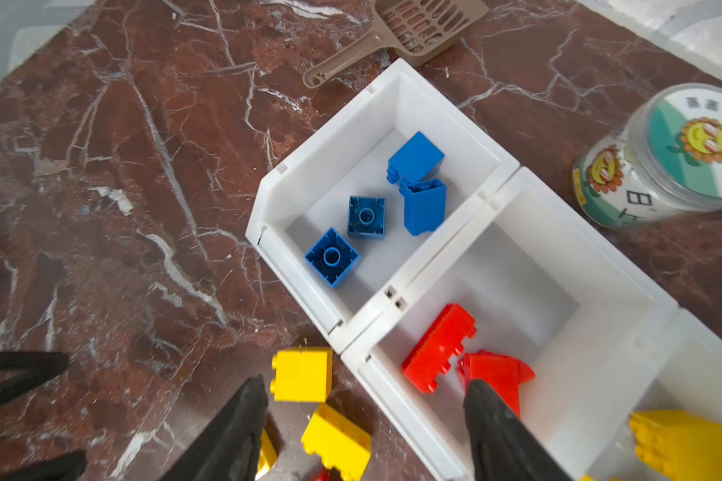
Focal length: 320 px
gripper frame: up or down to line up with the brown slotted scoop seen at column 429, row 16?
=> up
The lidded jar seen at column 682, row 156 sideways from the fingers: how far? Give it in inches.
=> right 8.5
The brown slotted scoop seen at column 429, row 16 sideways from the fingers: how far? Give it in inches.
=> right 3.2
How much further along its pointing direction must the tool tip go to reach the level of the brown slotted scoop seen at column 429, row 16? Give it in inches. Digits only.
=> 13.5
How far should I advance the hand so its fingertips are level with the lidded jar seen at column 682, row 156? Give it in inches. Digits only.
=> 5.5
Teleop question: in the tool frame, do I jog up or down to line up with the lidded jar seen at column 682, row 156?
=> up
